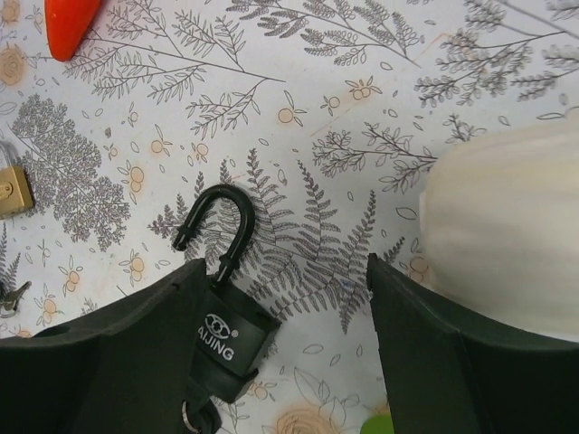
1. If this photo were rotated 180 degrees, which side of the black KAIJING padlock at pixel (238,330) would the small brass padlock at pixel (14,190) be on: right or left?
right
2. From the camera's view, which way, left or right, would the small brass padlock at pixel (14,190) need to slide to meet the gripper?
right
